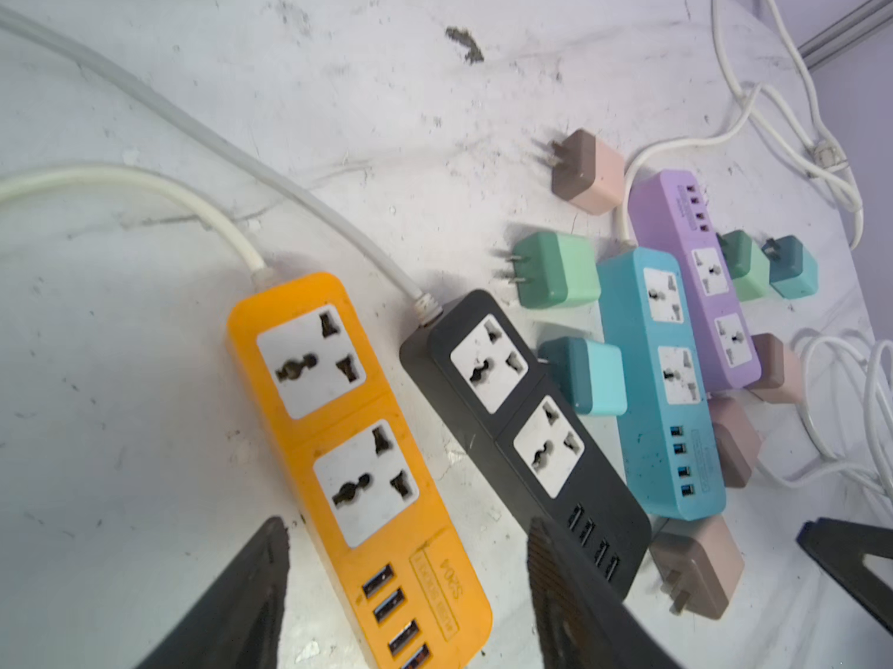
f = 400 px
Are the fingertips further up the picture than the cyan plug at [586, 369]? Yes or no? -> No.
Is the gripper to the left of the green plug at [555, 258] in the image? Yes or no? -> yes
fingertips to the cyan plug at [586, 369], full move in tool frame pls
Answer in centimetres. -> The TCP reaches the cyan plug at [586, 369] after a tool-frame translation of 9.9 cm to the right, 3.8 cm down and 12.5 cm forward.
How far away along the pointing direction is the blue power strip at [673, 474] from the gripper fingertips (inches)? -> 4.1 in.
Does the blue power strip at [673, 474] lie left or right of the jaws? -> Confirmed: right.
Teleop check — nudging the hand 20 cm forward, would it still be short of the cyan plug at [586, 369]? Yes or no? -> no
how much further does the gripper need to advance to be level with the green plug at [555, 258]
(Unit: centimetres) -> That'd be 16.1 cm.
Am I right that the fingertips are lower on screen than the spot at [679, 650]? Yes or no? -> No.
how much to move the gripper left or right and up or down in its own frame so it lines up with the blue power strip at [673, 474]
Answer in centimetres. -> Move 15.2 cm to the right and 9.3 cm down.
